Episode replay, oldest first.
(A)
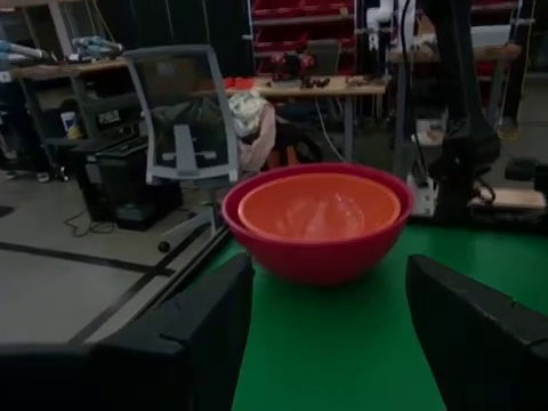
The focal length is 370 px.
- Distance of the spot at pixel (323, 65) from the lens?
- Approx. 3.16 meters
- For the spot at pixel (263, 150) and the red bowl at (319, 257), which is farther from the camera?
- The spot at pixel (263, 150)
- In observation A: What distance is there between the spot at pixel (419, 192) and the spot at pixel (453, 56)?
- Approx. 0.25 meters
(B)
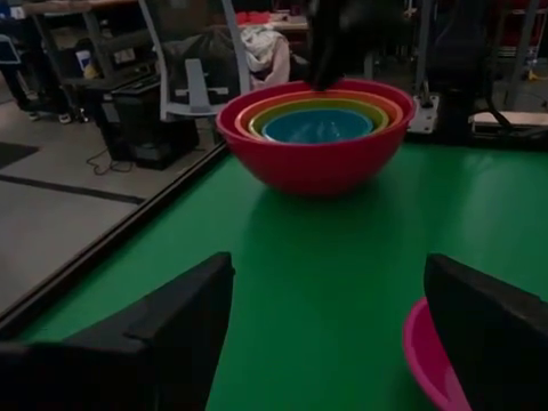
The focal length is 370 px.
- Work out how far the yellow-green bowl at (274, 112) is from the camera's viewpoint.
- Approx. 0.57 meters
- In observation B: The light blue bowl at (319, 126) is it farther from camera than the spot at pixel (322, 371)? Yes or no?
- Yes
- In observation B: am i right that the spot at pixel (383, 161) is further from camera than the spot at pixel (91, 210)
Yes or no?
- No
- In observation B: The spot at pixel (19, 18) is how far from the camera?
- Approx. 3.32 meters
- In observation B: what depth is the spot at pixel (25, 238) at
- Approx. 2.08 meters
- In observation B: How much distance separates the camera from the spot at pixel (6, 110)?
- Approx. 4.27 meters
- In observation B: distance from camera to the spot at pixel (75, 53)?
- Approx. 3.44 meters
